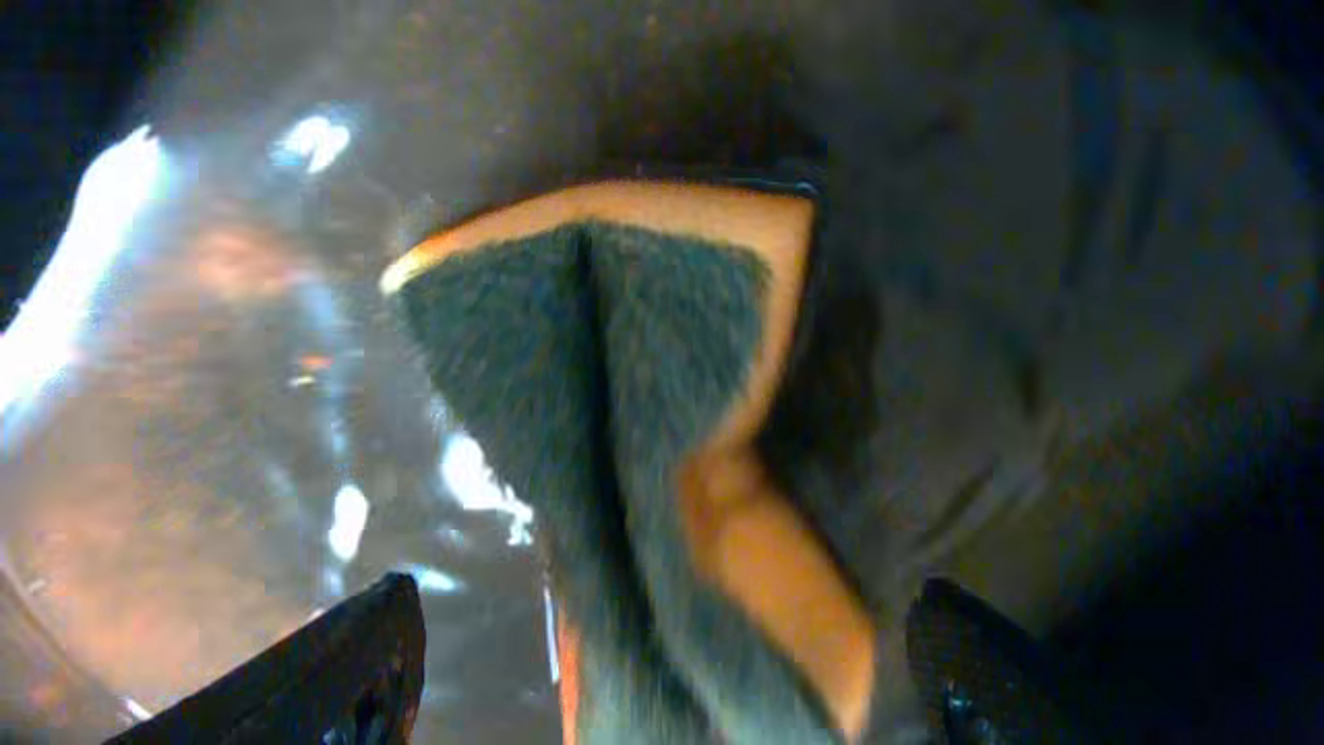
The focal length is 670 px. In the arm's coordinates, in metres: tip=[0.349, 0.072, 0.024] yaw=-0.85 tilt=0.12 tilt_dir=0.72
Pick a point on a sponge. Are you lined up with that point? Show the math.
Sponge: at (623, 416)
Going straight down, the gripper lands at: (659, 611)
Error right in the picture ~ -0.005 m
Error up in the picture ~ 0.029 m
Picture right, in the arm's axes = (cos(yaw), sin(yaw)) = (cos(-0.85), sin(-0.85)) = (0.660, -0.751)
Picture up, in the arm's axes = (-sin(yaw), cos(yaw)) = (0.751, 0.660)
Move = error right * picture right + error up * picture up = -0.005 * (0.660, -0.751) + 0.029 * (0.751, 0.660) = (0.018, 0.023) m
New position = tip + move = (0.349, 0.072) + (0.018, 0.023) = (0.367, 0.095) m
Length of the move = sqrt(0.018**2 + 0.023**2) = 0.029 m
Lined up (within 0.02 m)? 0.029 >= 0.02, so no
